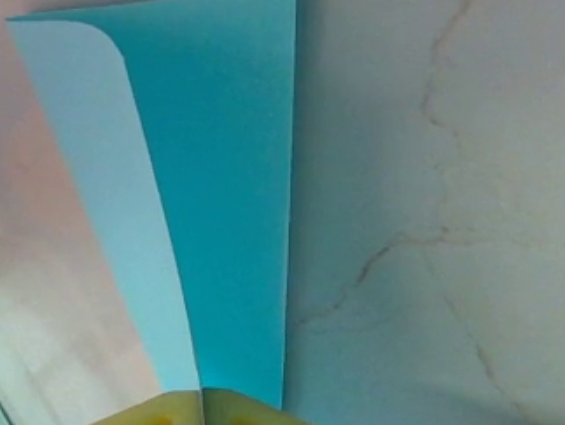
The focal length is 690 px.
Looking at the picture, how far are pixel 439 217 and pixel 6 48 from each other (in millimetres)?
116

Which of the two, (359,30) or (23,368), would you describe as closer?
(359,30)

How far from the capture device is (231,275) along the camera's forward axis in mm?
105

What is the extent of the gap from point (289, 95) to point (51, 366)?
0.802 ft

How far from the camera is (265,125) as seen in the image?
90 millimetres

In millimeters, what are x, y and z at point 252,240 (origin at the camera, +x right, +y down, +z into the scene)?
(-5, 4, 102)

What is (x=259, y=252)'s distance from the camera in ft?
0.340

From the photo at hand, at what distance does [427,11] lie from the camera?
7.3cm

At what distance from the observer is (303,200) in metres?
0.105

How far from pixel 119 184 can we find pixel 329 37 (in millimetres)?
68

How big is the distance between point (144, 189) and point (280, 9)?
5.8 cm

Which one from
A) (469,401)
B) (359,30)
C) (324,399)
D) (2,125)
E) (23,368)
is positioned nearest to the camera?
(359,30)

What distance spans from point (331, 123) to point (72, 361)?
0.663ft

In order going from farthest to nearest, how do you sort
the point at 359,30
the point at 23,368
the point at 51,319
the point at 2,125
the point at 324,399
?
the point at 23,368 → the point at 51,319 → the point at 2,125 → the point at 324,399 → the point at 359,30

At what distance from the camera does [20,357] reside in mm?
338

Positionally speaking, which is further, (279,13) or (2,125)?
(2,125)

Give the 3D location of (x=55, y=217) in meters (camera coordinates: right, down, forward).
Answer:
(-0.066, 0.002, 0.192)

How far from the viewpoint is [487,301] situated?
8.9cm

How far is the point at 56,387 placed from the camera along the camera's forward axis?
1.008 ft

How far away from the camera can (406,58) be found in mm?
78

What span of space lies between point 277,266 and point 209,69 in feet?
0.113

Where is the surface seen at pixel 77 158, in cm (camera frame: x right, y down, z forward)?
(-4.5, -1.2, 14.7)

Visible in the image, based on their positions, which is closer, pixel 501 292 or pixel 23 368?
pixel 501 292
